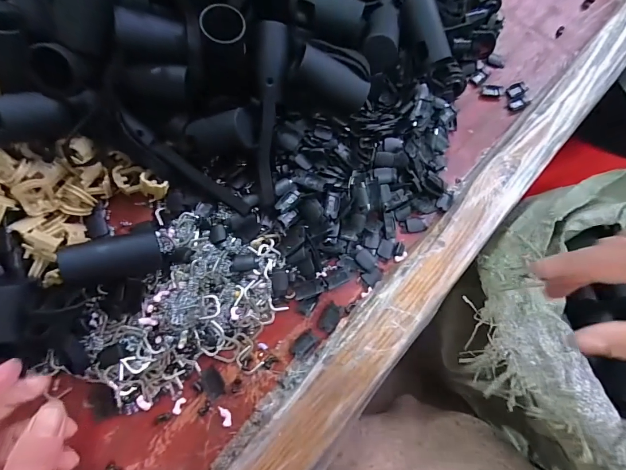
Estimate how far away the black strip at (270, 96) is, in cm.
27.2
